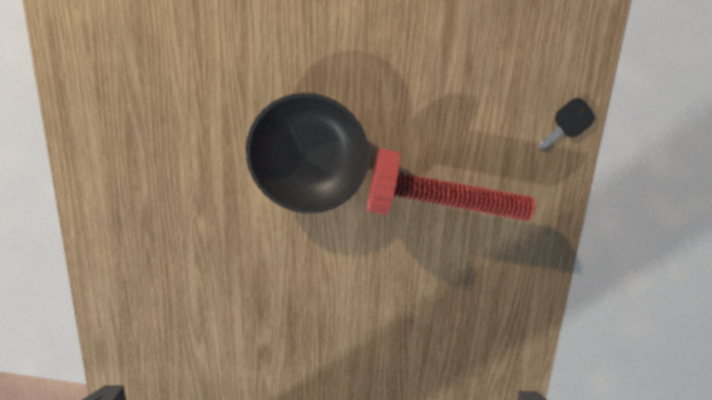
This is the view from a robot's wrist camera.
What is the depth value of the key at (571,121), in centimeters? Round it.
38 centimeters

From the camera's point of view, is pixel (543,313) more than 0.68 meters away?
no

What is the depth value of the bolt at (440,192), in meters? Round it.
0.37 meters

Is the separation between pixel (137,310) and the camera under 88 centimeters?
yes

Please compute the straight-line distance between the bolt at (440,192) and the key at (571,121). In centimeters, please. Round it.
12 centimeters

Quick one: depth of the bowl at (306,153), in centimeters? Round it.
39 centimeters

